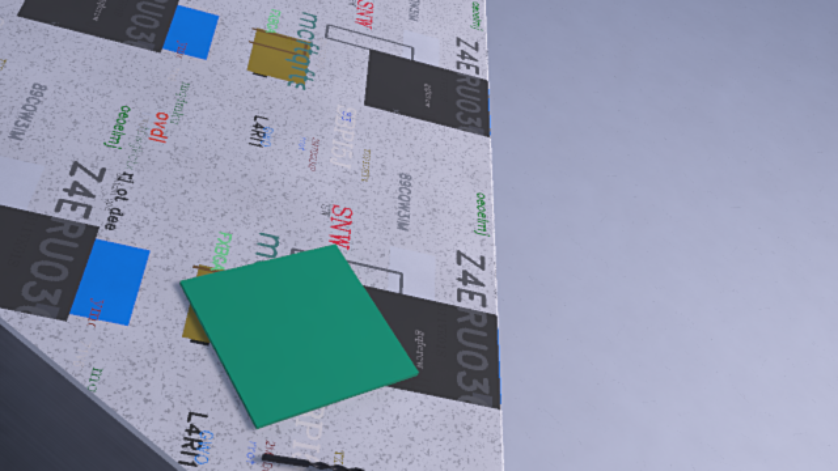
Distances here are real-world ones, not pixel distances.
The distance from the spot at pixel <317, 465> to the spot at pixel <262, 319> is 9.8 cm.
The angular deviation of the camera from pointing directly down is 47°.
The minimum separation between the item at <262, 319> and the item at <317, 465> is 1.6 cm.
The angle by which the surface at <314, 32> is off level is 0°.
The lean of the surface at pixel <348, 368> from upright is 90°.
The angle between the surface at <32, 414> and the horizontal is 90°.
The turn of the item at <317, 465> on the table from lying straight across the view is 1°.
